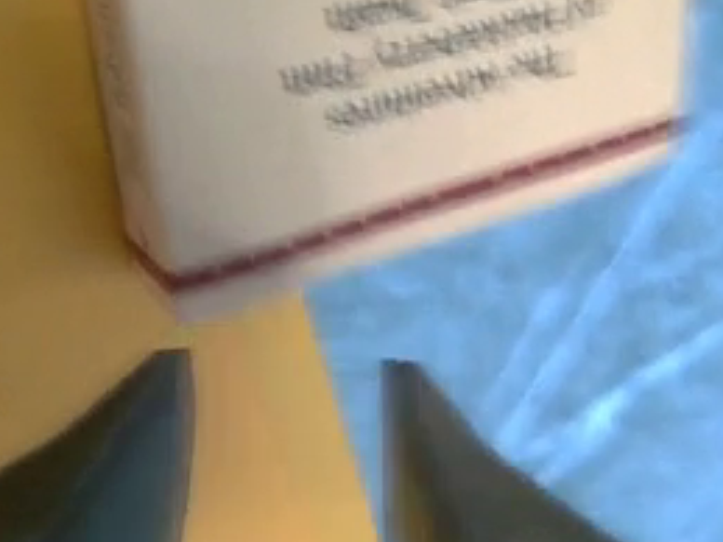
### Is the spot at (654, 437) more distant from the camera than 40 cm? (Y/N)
N

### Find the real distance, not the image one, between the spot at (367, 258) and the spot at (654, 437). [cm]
about 14.0 cm

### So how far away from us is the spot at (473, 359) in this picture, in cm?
about 24.4 cm

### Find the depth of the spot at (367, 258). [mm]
about 186 mm

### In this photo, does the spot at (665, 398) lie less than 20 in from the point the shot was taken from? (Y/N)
Y

